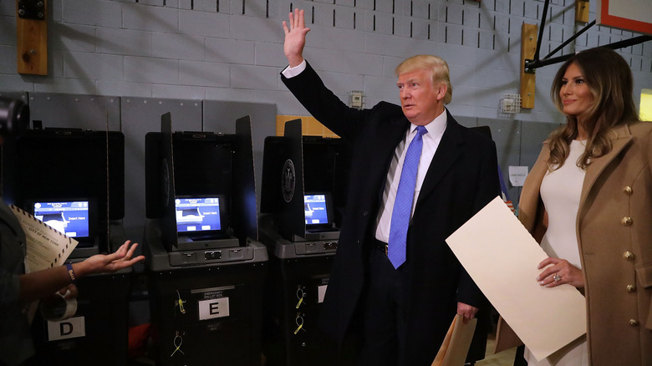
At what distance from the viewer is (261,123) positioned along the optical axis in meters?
3.47

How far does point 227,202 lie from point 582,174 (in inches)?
78.8

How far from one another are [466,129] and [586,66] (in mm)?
517

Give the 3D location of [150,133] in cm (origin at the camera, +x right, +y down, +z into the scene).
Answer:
(-112, -32, 285)

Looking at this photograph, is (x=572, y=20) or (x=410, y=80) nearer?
(x=410, y=80)

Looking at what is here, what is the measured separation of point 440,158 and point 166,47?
7.68ft

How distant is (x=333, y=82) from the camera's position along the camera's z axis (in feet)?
12.4

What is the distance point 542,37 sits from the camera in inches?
175

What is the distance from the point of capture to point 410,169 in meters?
1.79

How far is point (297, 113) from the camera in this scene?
144 inches

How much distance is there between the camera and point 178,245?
2402 mm

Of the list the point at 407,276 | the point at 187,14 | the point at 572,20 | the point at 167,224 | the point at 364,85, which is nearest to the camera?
the point at 407,276

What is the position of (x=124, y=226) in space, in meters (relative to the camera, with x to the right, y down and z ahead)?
(-1.39, 0.30, 3.09)

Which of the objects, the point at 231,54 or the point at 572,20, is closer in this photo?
the point at 231,54

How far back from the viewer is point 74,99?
117 inches

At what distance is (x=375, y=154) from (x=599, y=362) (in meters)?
1.05

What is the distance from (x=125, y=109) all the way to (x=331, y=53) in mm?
1672

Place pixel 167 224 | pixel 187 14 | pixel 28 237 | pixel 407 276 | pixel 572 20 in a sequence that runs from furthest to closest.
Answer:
pixel 572 20
pixel 187 14
pixel 167 224
pixel 407 276
pixel 28 237

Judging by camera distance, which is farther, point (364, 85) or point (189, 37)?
point (364, 85)

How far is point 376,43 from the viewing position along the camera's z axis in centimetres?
391

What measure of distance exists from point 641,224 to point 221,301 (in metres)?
2.01

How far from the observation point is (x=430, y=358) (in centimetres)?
177

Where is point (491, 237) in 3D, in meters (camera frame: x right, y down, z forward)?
(0.56, 0.19, 1.51)
